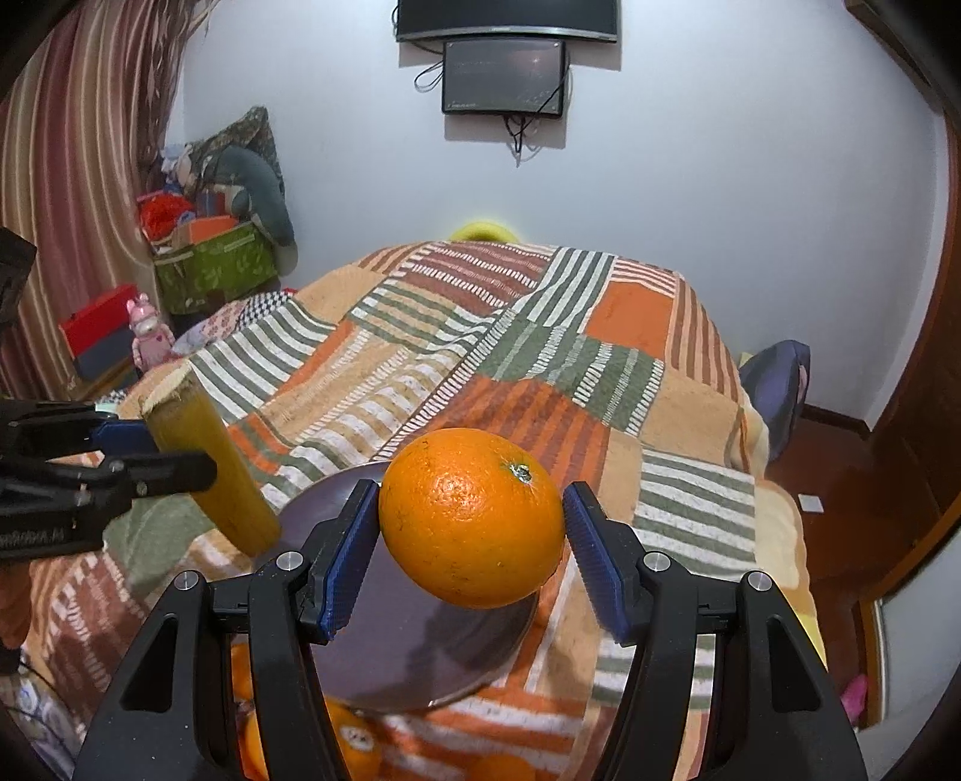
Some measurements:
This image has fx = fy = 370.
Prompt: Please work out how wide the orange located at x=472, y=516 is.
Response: around 55 mm

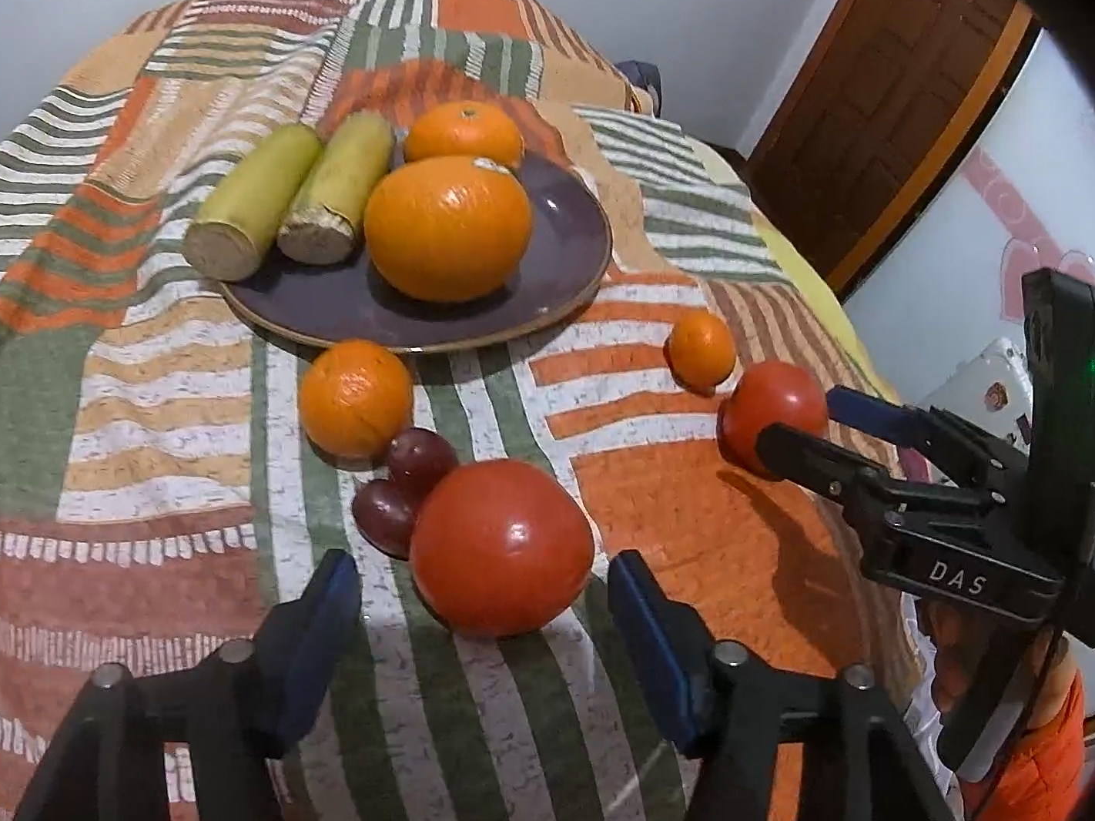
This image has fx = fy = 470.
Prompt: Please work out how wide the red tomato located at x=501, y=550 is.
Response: around 43 mm

